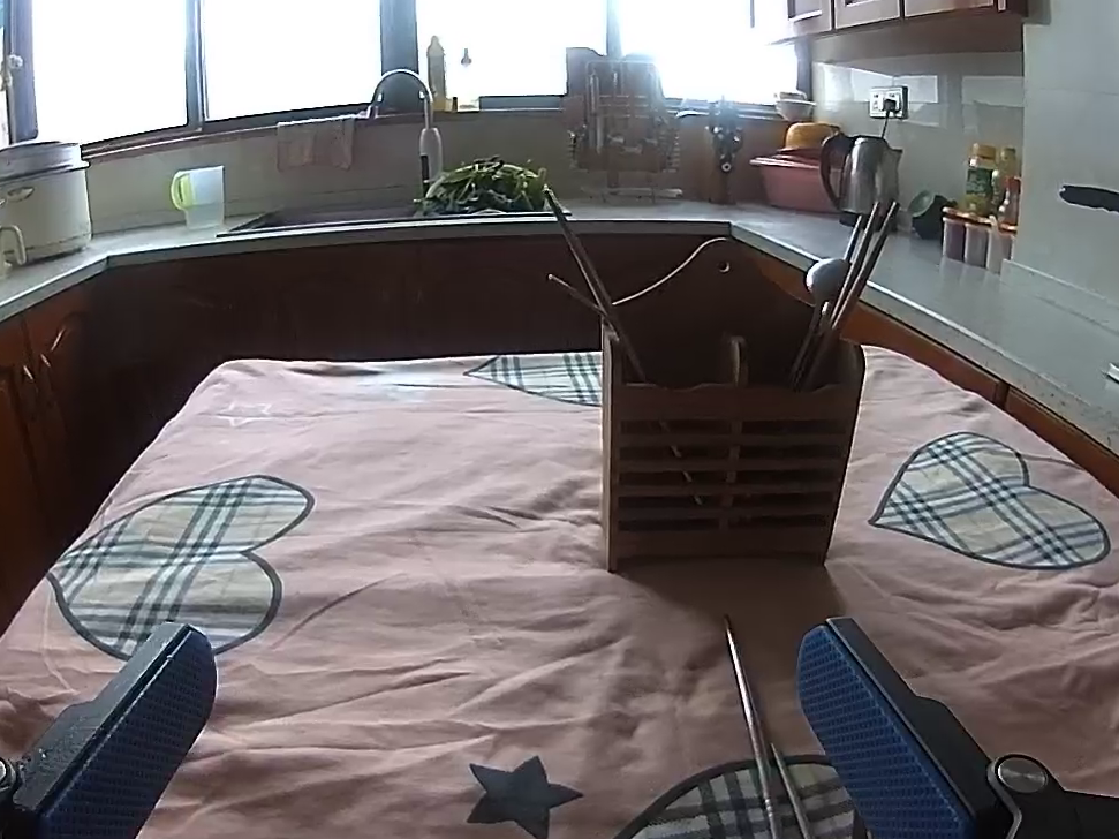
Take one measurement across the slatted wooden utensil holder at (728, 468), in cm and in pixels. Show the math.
Real size ~ 17.7 cm
Opposite edges: (731, 266), (734, 555)
Apparent size = sqrt((734 - 731)**2 + (555 - 266)**2) = 289 px
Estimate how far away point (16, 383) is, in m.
1.127
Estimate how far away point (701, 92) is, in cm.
204.2
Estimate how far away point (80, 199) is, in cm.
154.3
